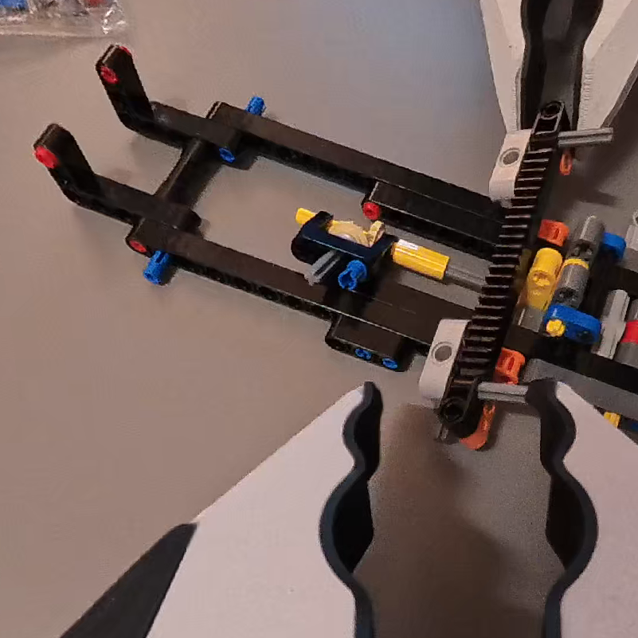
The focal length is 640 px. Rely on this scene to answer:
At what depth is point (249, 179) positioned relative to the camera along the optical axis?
0.227 m

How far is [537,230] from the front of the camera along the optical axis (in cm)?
17.7

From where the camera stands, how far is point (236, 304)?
0.660ft

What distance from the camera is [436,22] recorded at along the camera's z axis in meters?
0.267
